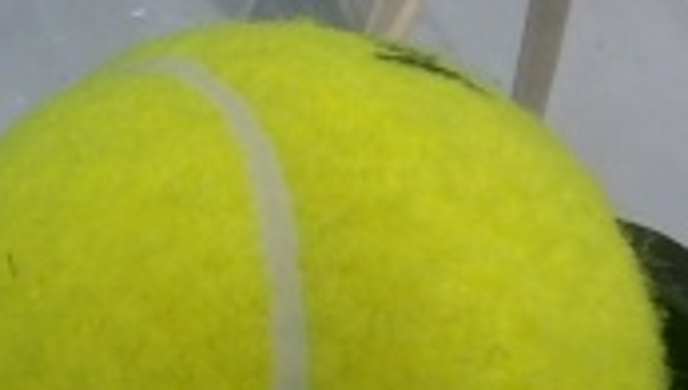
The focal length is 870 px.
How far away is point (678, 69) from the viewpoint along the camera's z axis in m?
0.355

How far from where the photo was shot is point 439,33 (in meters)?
0.355

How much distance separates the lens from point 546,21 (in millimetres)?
236

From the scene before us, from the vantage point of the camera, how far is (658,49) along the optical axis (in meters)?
0.359

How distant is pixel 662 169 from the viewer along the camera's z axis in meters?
0.335

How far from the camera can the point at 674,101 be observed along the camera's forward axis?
1.145 ft

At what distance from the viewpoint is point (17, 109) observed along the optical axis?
1.104 feet
